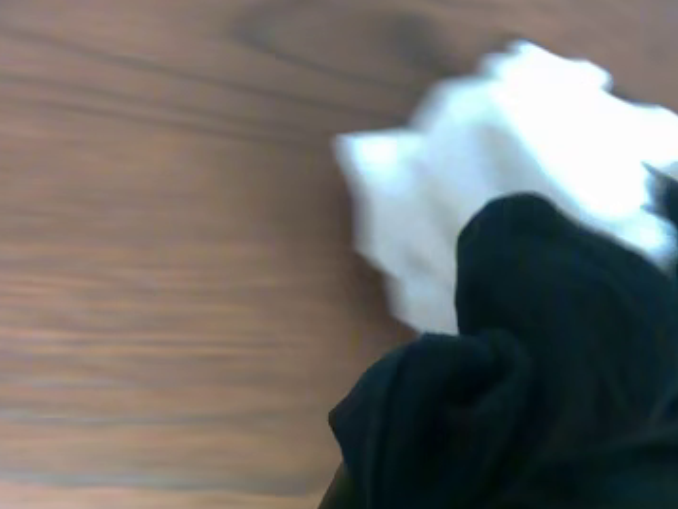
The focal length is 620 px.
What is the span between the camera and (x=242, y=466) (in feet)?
0.952

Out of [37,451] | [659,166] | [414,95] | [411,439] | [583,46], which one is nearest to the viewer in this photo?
[411,439]

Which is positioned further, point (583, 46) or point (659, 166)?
point (583, 46)

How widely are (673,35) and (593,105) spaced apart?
0.161 metres

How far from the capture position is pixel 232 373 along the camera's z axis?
0.300 metres

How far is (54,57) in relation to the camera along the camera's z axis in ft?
1.054

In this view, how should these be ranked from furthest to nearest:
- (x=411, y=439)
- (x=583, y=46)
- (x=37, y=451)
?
1. (x=583, y=46)
2. (x=37, y=451)
3. (x=411, y=439)

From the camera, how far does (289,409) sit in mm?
301

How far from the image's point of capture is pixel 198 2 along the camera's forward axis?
13.63 inches

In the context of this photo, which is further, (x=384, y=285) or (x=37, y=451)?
(x=384, y=285)

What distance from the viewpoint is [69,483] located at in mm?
274

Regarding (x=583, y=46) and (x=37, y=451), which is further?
(x=583, y=46)

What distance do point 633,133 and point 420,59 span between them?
0.427 ft

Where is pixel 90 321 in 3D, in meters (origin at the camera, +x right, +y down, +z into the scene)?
(-0.114, 0.031, 0.293)

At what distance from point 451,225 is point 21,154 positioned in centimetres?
20.6

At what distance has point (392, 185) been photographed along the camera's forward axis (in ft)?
1.016

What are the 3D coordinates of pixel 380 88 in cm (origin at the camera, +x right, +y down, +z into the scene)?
(2.5, -9.6, 35.8)

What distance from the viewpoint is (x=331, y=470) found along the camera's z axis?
0.297 metres

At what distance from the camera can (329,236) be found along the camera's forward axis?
0.329 m

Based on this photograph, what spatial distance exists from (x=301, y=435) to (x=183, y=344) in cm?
7.1

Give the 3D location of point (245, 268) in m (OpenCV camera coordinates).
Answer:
(-0.046, 0.007, 0.315)

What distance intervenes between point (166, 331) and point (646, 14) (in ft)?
1.259
